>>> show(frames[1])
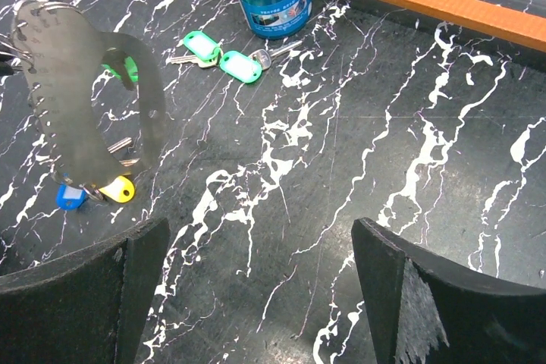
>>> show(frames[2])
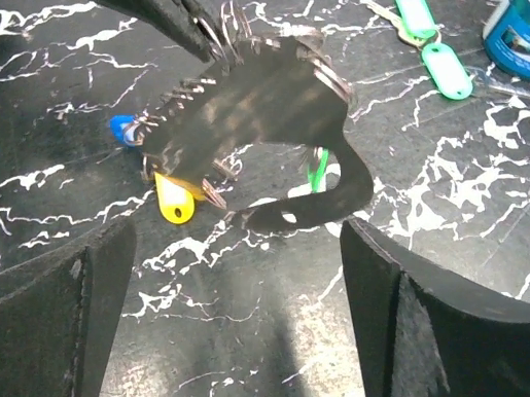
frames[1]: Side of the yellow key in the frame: left.
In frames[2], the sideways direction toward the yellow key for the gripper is left.
